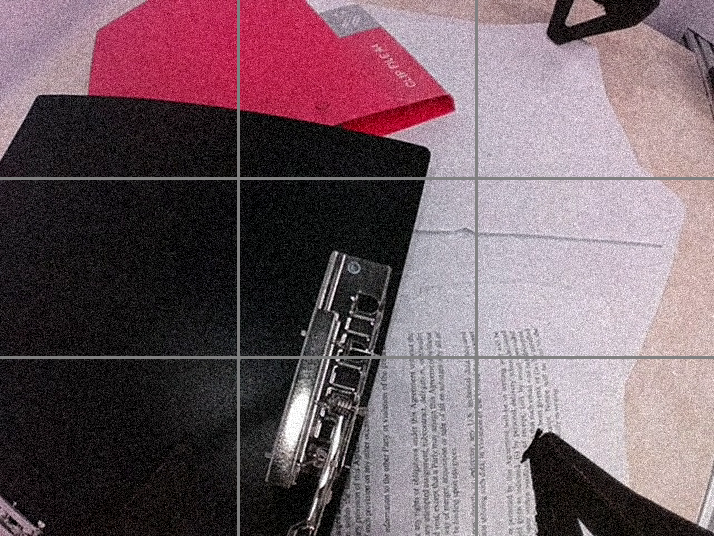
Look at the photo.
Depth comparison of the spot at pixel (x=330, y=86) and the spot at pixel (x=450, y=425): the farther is the spot at pixel (x=330, y=86).
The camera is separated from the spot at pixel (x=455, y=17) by 30.2 cm.
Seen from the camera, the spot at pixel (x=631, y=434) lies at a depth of 15.6 cm.
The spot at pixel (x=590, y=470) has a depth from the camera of 6.9 cm.
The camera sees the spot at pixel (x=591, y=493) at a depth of 6.3 cm.
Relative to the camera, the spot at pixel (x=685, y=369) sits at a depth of 16.8 cm.
